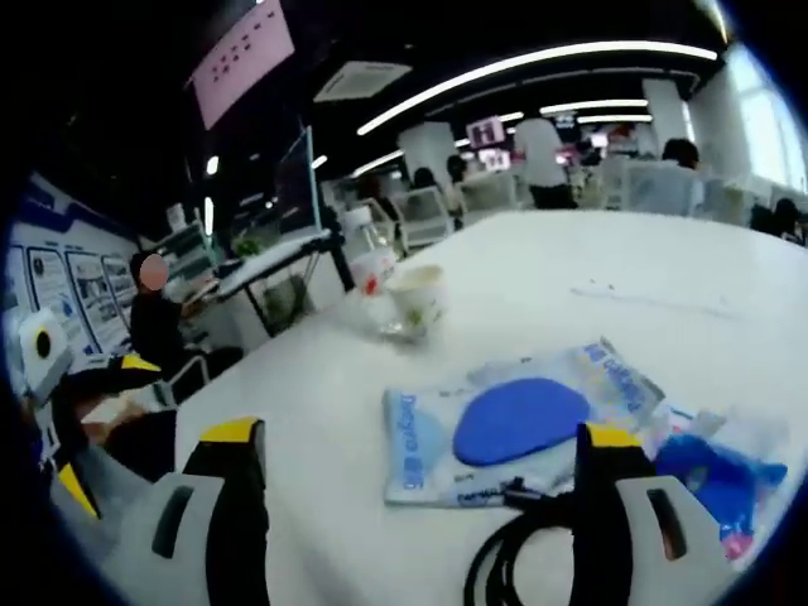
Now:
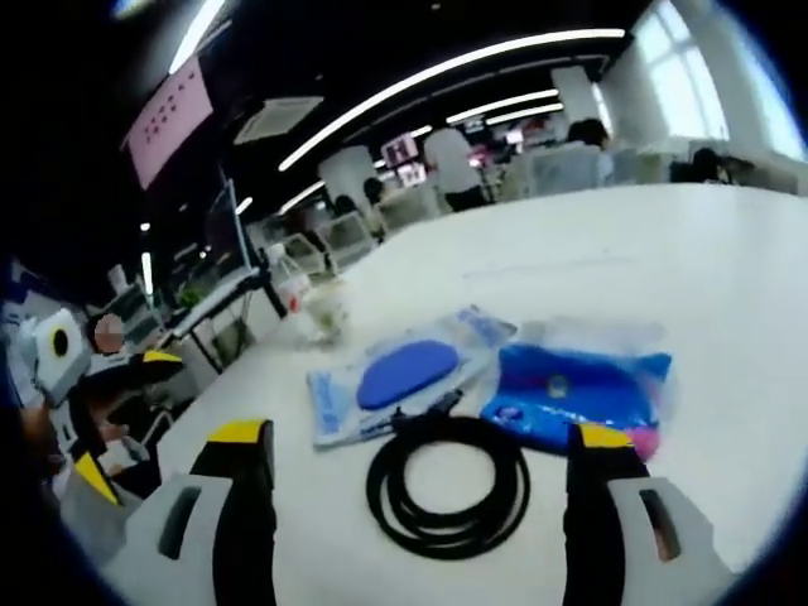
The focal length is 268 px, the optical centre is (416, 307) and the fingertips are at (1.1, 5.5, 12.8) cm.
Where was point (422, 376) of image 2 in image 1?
[546, 435]
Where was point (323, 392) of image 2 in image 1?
[407, 425]
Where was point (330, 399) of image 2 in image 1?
[414, 436]
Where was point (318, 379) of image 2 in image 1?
[401, 403]
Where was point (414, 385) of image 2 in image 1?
[535, 445]
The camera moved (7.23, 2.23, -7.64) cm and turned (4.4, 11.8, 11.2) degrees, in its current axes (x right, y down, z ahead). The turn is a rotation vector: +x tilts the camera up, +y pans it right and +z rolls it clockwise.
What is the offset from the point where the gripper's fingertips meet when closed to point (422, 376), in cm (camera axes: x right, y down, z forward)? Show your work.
In image 1: (546, 435)
Lens distortion: too large to triangulate
Depth by eye ≈ 25.0 cm
Right of the camera ≈ 0.5 cm
Down from the camera ≈ 6.6 cm
From the fingertips = (right, down, depth) - fingertips = (0.5, 6.6, 25.0) - (1.1, 5.5, 12.8) = (-0.6, 1.1, 12.2) cm
Is that point where the fingertips would close? no
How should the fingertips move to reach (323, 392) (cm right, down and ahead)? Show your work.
In image 1: (407, 425)
Lens distortion: small
Without the rotation = (407, 425) rotated by (-4.4, -11.8, -11.2) degrees = (376, 458)
Shift in y = 458 - 392 = 66 px
Pixels from centre = 458 - 307 = 151 px
Depth = (focal length · move down - pixels from centre · move ahead) / shift = (268 · 2.23 - 151 · (-7.64)) / 66 = (597.64 - (-1153.64)) / 66 = 1751.28 / 66 = 26.5 cm
Right of the camera ≈ -9.9 cm
Down from the camera ≈ 9.1 cm
From the fingertips = (right, down, depth) - fingertips = (-9.9, 9.1, 26.5) - (1.1, 5.5, 12.8) = (-11.0, 3.6, 13.7) cm
Is that point where the fingertips would close? no
